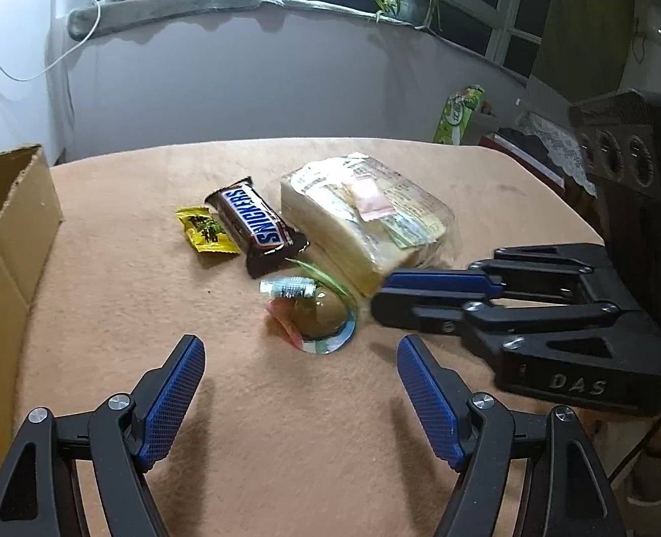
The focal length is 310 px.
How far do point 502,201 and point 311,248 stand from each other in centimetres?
28.0

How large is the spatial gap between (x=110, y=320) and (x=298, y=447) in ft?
0.377

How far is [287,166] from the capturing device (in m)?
0.280

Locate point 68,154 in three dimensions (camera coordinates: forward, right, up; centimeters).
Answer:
(48.8, -60.0, 26.5)

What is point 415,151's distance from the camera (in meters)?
0.384

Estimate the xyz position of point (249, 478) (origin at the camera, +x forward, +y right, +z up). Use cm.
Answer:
(10.1, -3.0, -8.5)

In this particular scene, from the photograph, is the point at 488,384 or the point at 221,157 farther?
the point at 221,157

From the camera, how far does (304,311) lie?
15.2 cm

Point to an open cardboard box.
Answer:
(1, 245)

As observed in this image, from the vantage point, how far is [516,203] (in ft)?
1.148

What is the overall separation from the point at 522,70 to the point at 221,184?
7.888 ft

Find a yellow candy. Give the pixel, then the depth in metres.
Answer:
[205,231], 0.183 metres

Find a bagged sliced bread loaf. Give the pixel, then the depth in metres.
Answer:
(368, 219), 0.182 metres

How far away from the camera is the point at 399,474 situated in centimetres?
11.4

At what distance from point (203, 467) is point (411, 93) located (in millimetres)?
985

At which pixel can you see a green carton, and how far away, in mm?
(458, 109), 858 mm

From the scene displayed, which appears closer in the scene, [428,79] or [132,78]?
[132,78]

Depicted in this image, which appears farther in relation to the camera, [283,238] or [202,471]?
[283,238]

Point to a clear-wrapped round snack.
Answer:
(315,312)

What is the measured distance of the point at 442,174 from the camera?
35.1cm

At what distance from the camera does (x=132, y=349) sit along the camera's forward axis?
12.6 cm

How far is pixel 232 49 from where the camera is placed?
0.526m
